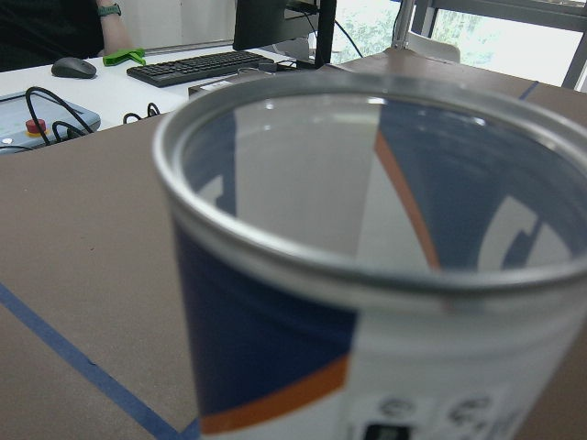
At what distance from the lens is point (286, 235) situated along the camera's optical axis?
18.2 centimetres

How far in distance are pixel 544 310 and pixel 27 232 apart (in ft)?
1.310

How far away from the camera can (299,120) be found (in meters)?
0.171

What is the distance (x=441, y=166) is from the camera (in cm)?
17.2

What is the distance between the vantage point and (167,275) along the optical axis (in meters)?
0.347

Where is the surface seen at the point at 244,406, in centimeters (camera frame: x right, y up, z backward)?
(-1.4, -5.2, -12.0)

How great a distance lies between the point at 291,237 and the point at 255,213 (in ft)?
0.090

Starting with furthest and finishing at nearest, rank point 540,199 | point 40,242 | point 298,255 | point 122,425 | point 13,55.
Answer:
point 13,55 → point 40,242 → point 122,425 → point 540,199 → point 298,255

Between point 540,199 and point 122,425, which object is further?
point 122,425

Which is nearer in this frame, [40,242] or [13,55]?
[40,242]

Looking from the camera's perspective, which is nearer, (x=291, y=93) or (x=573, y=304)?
(x=573, y=304)

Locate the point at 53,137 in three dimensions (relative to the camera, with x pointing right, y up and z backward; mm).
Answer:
(-401, 142, -710)

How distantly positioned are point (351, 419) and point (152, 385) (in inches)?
7.68

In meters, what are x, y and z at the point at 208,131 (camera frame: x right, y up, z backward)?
(-0.030, 0.032, -0.151)

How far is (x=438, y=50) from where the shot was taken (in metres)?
1.870

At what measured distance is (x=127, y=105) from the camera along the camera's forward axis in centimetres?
93.0

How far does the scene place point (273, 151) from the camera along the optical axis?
17.0 centimetres

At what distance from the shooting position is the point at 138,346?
0.287 metres

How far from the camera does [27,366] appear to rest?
0.266m

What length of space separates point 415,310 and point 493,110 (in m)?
0.118

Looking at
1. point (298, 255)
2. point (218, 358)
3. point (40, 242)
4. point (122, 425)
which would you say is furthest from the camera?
point (40, 242)

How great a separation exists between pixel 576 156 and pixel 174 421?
24.5 centimetres
